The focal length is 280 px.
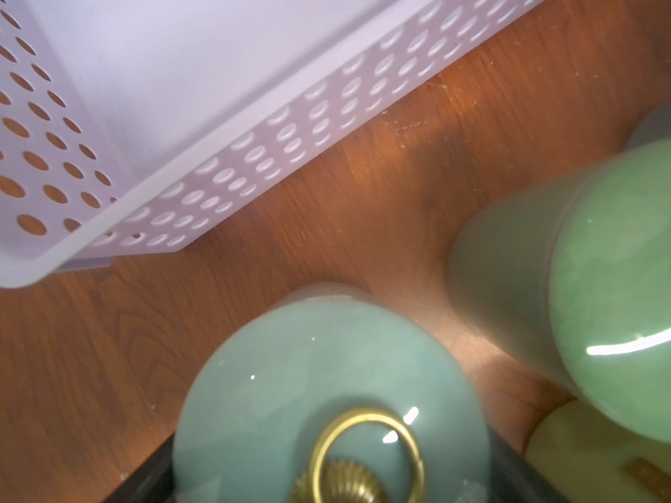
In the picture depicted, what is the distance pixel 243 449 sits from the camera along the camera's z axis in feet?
0.201

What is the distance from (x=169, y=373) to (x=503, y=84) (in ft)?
0.808

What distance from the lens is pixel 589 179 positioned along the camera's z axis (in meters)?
0.083

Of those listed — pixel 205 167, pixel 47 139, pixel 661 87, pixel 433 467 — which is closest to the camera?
pixel 433 467

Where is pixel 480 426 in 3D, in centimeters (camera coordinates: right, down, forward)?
(3.3, 3.8, 6.5)

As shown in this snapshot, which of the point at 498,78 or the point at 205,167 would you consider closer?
the point at 205,167

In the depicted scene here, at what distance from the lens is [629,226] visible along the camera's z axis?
0.072m

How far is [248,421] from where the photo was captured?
62 mm

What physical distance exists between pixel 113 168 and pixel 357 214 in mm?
139

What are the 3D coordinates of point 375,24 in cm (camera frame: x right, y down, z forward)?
(1.1, -5.7, 7.6)

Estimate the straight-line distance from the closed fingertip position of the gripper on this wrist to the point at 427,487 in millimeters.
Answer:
39

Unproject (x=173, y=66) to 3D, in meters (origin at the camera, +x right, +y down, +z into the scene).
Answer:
(-0.093, -0.100, 0.163)

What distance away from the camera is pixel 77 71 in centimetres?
16.5

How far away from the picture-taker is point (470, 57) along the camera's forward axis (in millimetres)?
158

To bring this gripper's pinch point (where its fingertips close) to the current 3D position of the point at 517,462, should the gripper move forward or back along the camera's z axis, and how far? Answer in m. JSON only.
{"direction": "back", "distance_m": 0.035}

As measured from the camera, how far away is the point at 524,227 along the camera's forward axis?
99 millimetres

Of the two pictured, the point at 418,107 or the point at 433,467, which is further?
the point at 418,107

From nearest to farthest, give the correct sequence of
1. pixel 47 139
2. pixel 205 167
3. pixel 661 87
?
pixel 205 167
pixel 47 139
pixel 661 87

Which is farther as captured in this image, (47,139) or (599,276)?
(47,139)

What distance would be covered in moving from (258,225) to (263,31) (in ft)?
0.335

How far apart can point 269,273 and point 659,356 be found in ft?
0.498

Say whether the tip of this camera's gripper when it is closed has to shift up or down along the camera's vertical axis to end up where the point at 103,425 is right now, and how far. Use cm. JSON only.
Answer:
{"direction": "down", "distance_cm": 4.7}

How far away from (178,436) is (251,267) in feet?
0.353

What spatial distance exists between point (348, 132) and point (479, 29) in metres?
0.071

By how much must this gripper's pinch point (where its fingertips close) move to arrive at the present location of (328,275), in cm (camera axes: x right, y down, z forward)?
(-0.4, -3.9, 6.8)

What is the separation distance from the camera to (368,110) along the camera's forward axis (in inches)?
5.42

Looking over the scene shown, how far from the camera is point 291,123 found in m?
0.093
